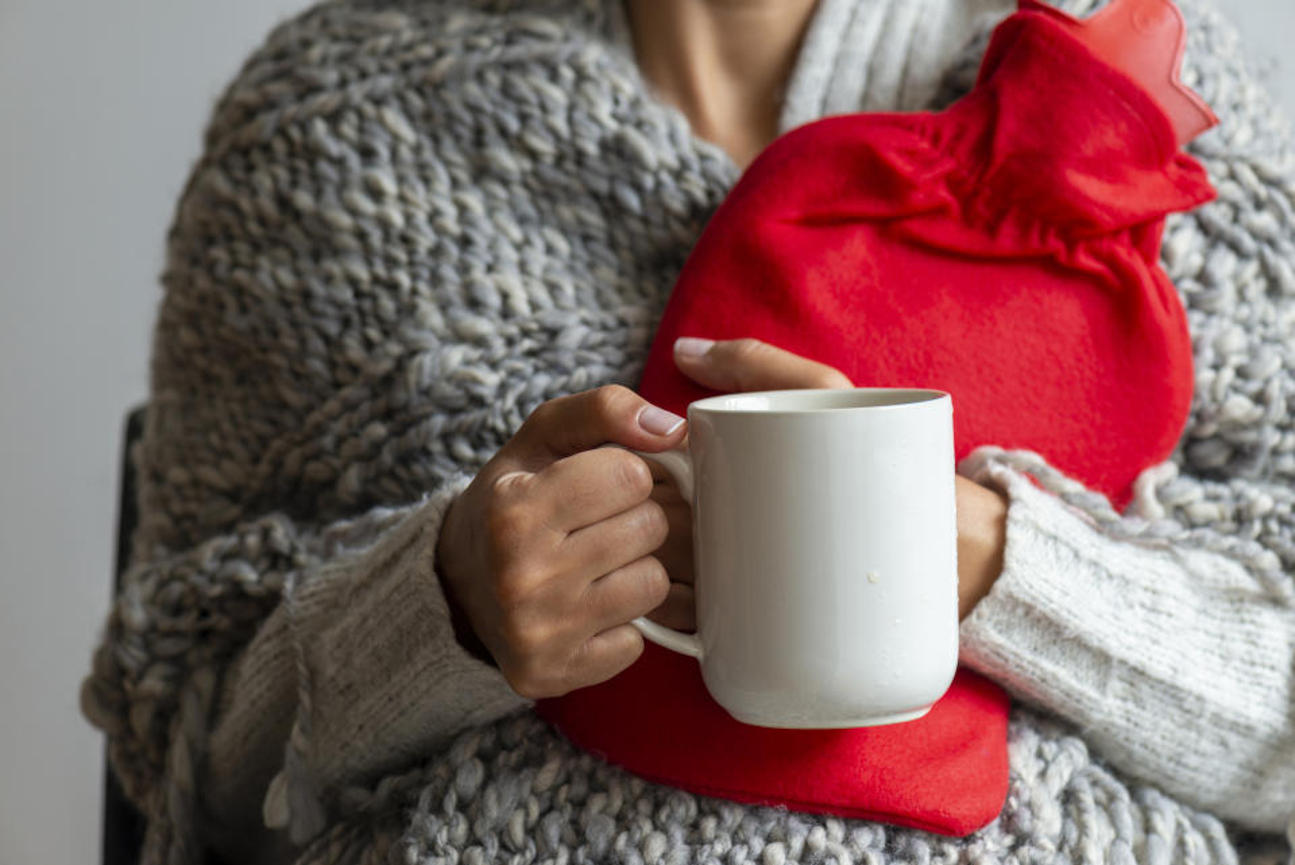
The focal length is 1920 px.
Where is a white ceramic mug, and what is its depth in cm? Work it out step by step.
Pixel: (820, 553)
Endpoints: (812, 392), (828, 726)
Size in pixels = sqrt((828 - 812)^2 + (726 - 392)^2) = 334 px
Actual size ≈ 10.1 cm
Depth = focal length * actual size / size in pixels = 1920 * 10.1 / 334 = 58.1 cm
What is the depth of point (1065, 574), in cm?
69.0
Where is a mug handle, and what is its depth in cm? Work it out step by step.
Pixel: (684, 489)
Endpoints: (671, 451), (673, 651)
Size in pixels = sqrt((673 - 671)^2 + (651 - 451)^2) = 200 px
Actual size ≈ 6.4 cm
Depth = focal length * actual size / size in pixels = 1920 * 6.4 / 200 = 61.4 cm
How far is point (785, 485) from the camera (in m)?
0.567
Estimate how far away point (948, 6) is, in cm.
84.8
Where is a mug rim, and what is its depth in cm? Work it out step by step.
Pixel: (818, 393)
Endpoints: (688, 406), (947, 396)
Size in pixels = sqrt((947 - 688)^2 + (406 - 396)^2) = 259 px
Actual size ≈ 8.1 cm
Depth = focal length * actual size / size in pixels = 1920 * 8.1 / 259 = 60.0 cm
